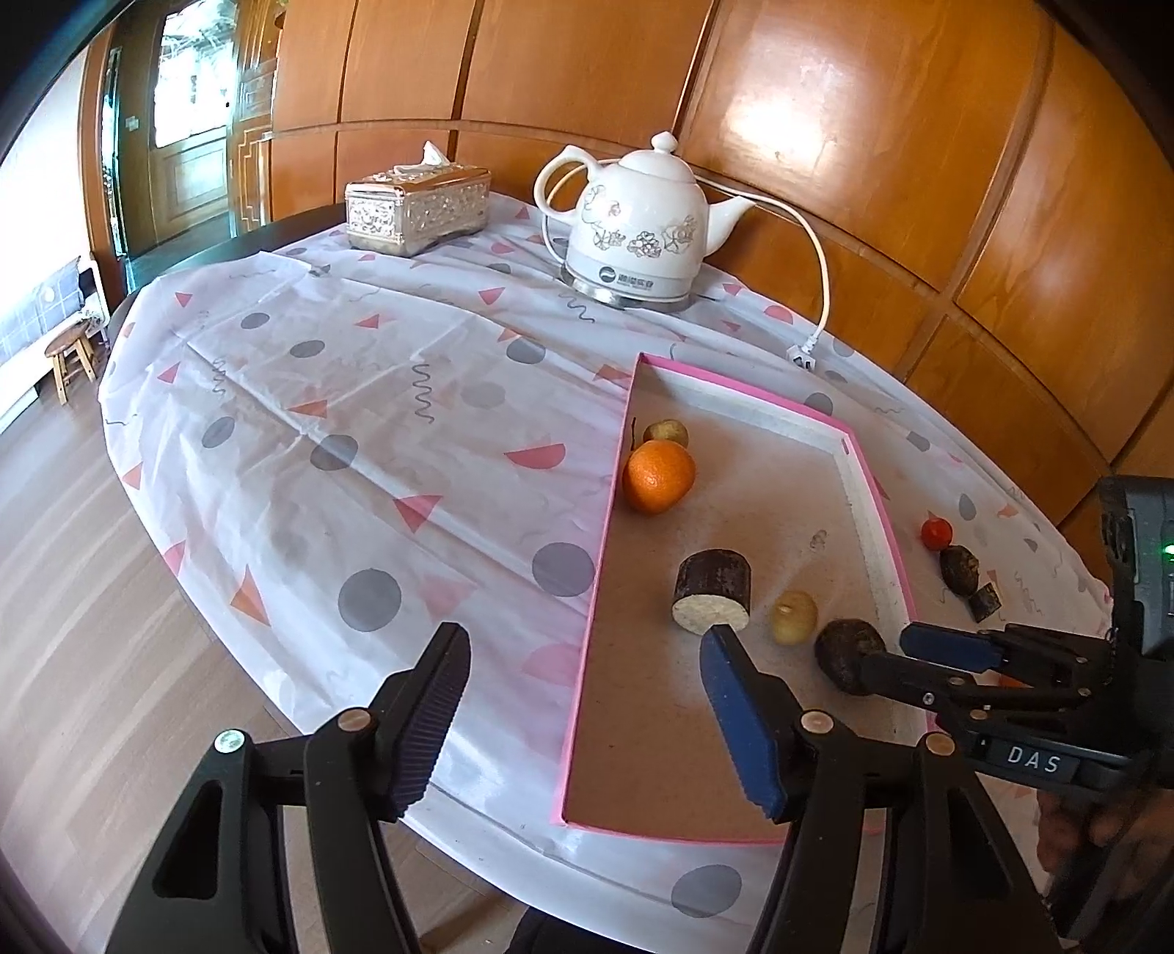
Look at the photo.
> If you index the photo as a matrix with rows counted from the top, does the orange at (x=658, y=472) sit in a later row than the small yellow fruit at (x=792, y=617)?
no
> If the pink-rimmed tray at (x=784, y=492) were dragged vertically to the bottom of the photo, would the bottom-right quarter contain it?
yes
